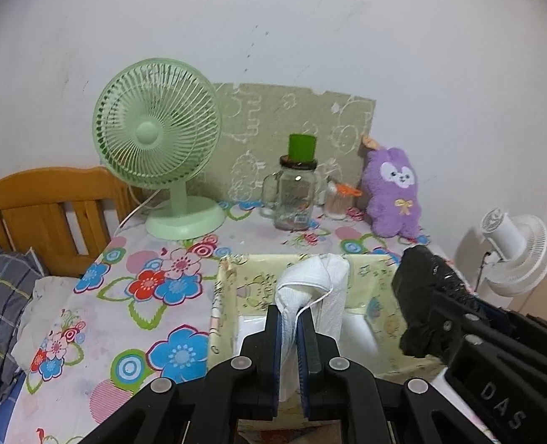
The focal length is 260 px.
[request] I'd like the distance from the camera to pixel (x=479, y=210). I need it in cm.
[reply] Approximately 66.5 centimeters
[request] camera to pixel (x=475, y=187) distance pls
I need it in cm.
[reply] Approximately 62.7 centimeters
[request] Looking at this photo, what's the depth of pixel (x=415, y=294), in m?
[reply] Approximately 0.131 meters
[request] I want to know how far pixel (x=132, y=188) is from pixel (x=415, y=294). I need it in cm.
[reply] Approximately 62.0 centimeters
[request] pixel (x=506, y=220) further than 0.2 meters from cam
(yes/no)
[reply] Yes
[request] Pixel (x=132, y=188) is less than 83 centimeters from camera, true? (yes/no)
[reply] Yes
